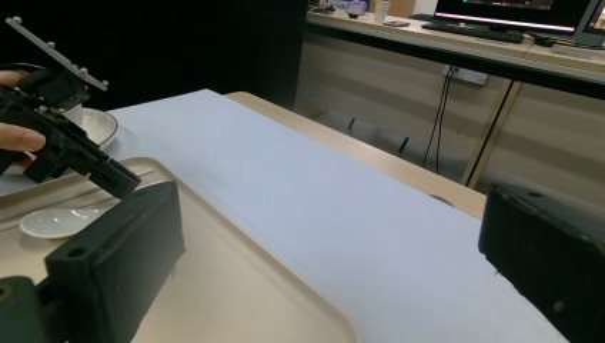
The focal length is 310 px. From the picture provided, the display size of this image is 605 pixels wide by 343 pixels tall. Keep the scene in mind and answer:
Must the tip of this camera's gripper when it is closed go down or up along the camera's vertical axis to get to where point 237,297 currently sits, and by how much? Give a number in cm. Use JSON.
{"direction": "down", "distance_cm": 10.1}

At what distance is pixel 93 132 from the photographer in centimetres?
47.2

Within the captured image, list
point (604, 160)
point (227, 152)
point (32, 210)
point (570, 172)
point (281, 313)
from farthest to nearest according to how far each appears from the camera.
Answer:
point (570, 172), point (604, 160), point (227, 152), point (32, 210), point (281, 313)

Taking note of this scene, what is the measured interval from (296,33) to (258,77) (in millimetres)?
272

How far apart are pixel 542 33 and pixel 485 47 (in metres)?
0.54

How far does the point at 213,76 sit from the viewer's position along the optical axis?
3.546 feet

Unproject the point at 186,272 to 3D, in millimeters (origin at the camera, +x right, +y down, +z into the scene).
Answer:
(-106, 92, 282)

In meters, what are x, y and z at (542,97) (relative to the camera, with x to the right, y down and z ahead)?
(0.933, -0.283, 1.192)

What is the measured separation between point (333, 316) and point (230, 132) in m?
0.37

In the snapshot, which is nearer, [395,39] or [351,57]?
[395,39]

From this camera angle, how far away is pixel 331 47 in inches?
67.66

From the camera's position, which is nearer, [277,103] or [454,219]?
[454,219]

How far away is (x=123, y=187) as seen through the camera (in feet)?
1.04

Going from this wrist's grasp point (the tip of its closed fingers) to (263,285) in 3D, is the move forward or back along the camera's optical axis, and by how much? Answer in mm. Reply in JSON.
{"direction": "forward", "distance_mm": 164}

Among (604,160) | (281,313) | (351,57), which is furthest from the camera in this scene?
(351,57)

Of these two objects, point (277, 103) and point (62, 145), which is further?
point (277, 103)

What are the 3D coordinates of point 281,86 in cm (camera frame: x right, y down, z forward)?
(-9.2, -38.2, 140.3)

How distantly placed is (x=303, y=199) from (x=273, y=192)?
0.132 feet

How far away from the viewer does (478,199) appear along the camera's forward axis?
0.47m

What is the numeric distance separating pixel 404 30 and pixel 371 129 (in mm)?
757

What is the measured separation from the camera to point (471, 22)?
1538 millimetres

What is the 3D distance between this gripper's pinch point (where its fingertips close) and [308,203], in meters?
0.28

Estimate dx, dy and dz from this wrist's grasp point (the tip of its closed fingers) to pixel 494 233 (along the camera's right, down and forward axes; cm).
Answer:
(4.2, 1.0, -3.0)

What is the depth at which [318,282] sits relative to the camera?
0.946 ft

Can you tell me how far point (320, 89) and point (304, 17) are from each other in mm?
588

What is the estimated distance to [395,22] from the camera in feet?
4.97

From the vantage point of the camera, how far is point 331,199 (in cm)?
40.0
